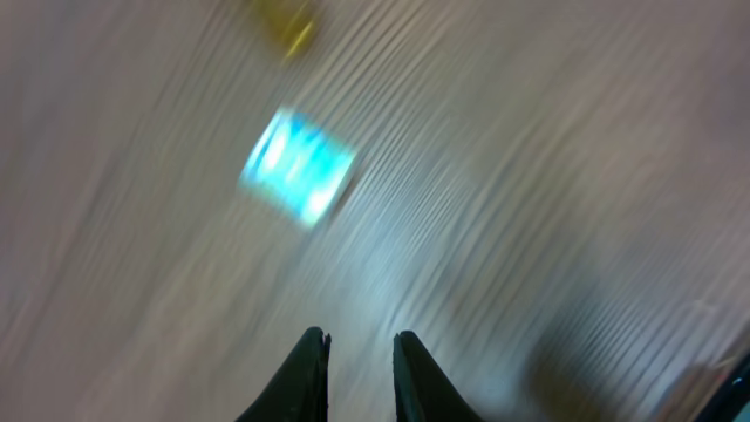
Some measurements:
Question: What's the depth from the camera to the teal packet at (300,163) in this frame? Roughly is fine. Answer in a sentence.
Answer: From the viewpoint of this photo, the teal packet at (300,163) is 0.31 metres away.

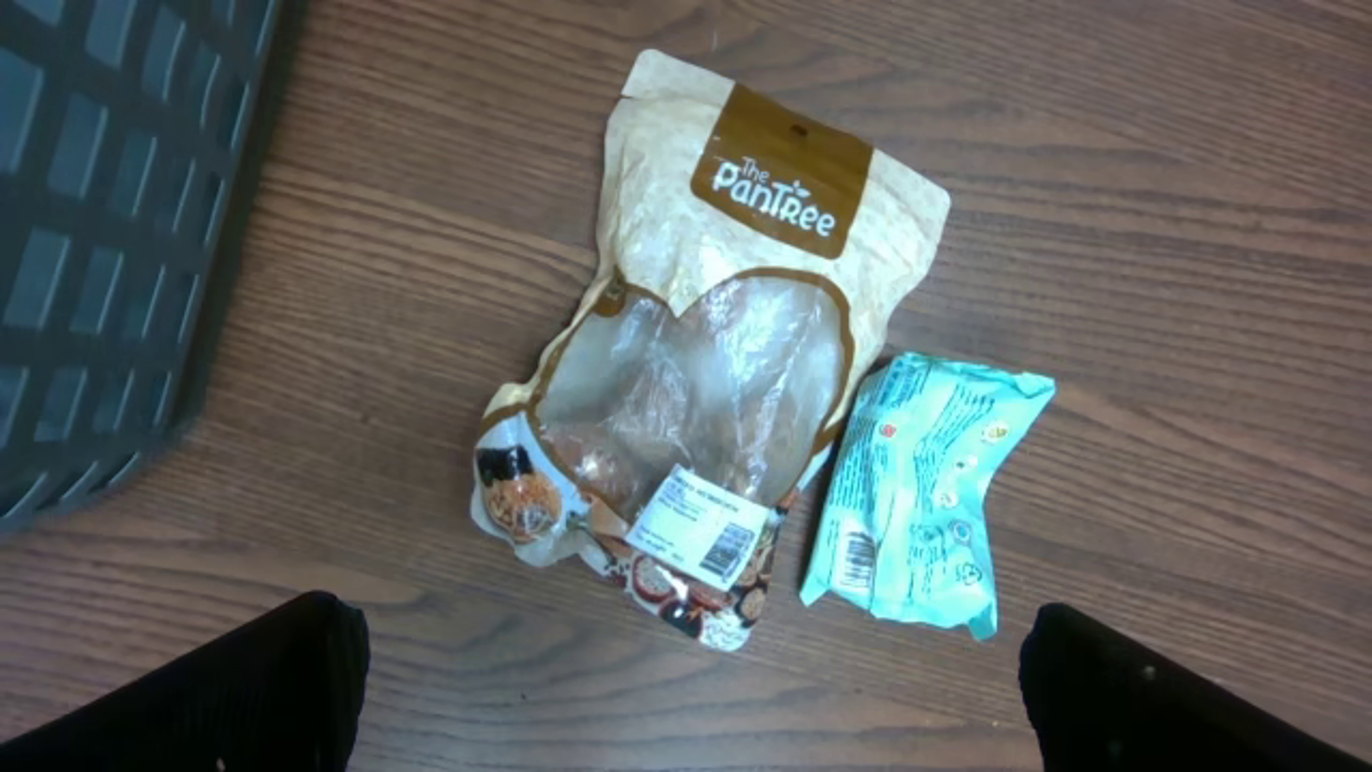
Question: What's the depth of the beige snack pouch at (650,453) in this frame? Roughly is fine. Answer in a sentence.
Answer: From the viewpoint of this photo, the beige snack pouch at (650,453) is 0.27 metres away.

